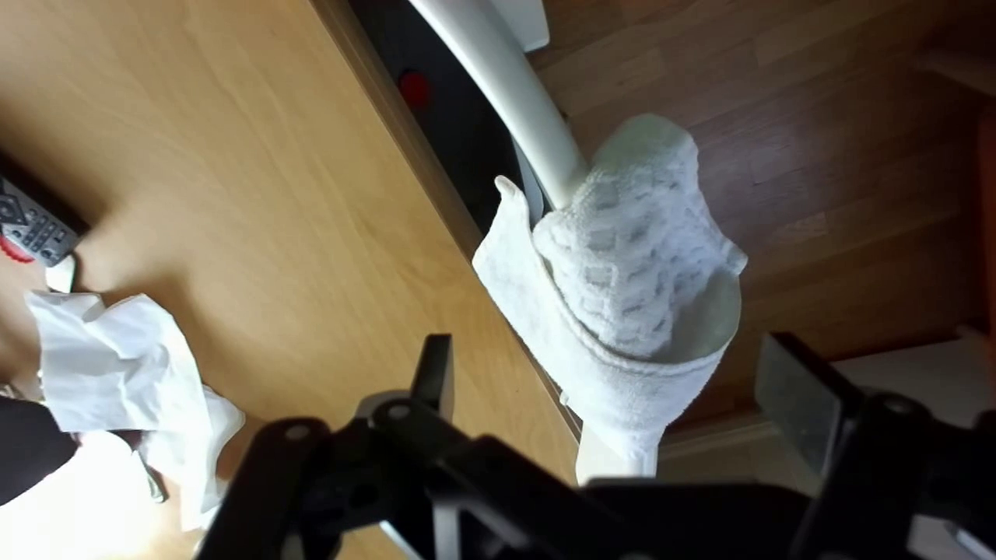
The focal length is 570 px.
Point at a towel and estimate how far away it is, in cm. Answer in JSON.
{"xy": [613, 282], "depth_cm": 25.9}
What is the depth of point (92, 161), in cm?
45.5
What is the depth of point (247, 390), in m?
0.58
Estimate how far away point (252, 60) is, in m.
0.40
